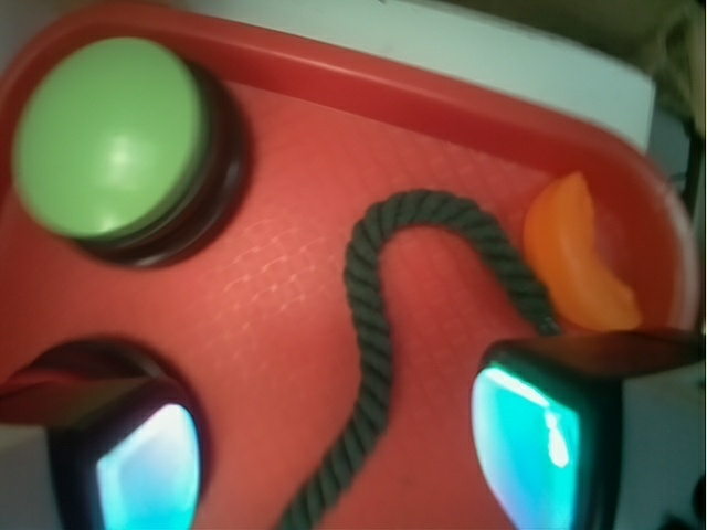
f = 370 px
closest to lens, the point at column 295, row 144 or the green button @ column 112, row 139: the green button @ column 112, row 139
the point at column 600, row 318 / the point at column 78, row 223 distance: 18.0 centimeters
